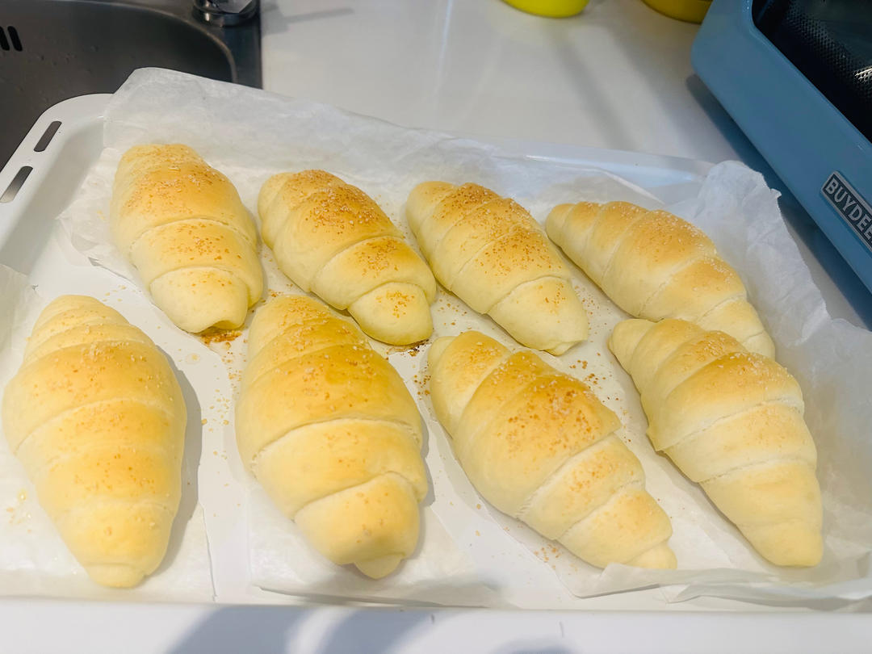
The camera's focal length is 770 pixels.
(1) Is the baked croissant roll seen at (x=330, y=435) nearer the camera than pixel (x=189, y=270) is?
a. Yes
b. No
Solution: a. Yes
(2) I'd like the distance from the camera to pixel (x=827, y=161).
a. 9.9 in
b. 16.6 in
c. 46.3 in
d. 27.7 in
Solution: b. 16.6 in
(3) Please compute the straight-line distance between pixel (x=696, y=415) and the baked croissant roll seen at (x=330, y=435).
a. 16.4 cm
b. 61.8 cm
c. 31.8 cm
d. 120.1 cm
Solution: a. 16.4 cm
